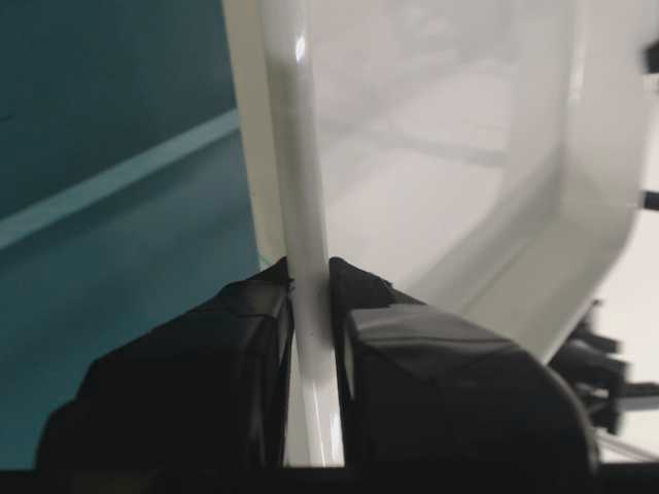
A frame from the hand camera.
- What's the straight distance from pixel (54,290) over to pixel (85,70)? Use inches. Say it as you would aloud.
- Four inches.
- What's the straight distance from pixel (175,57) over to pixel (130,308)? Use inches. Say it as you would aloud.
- Five inches.
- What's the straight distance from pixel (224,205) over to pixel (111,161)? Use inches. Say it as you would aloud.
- Three inches.
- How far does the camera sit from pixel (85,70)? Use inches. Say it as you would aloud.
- Twelve inches.
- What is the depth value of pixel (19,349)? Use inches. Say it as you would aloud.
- Twelve inches.
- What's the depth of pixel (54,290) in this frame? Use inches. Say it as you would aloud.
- Thirteen inches.
